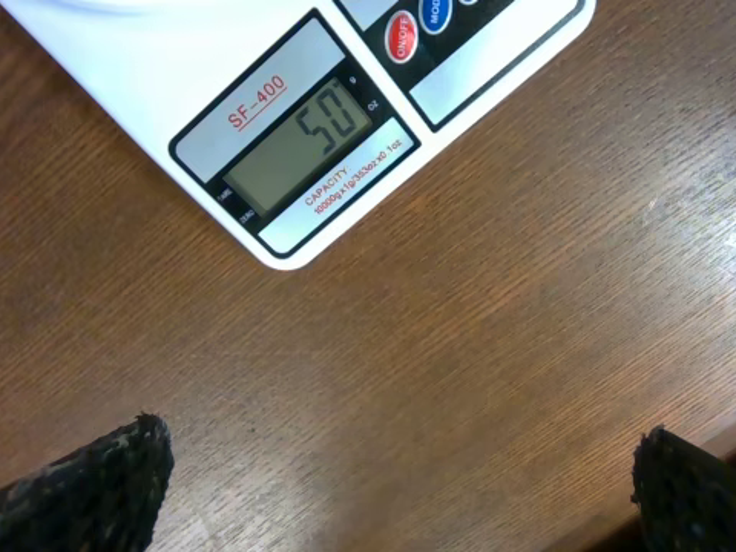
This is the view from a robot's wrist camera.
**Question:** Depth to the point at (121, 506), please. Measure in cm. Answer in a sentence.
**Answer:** The point at (121, 506) has a depth from the camera of 8.9 cm.

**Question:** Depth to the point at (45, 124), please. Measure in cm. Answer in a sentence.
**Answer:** The point at (45, 124) has a depth from the camera of 19.2 cm.

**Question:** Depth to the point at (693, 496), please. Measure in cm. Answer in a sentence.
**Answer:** The point at (693, 496) has a depth from the camera of 7.6 cm.

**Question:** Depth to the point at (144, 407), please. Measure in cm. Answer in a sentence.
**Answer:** The point at (144, 407) has a depth from the camera of 22.8 cm.

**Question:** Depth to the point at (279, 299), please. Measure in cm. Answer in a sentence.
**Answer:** The point at (279, 299) has a depth from the camera of 21.2 cm.

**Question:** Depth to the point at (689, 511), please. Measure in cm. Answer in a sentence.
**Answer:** The point at (689, 511) has a depth from the camera of 7.8 cm.

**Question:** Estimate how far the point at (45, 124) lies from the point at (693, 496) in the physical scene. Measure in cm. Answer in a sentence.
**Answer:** distance from the point at (693, 496) to the point at (45, 124) is roughly 22.6 cm

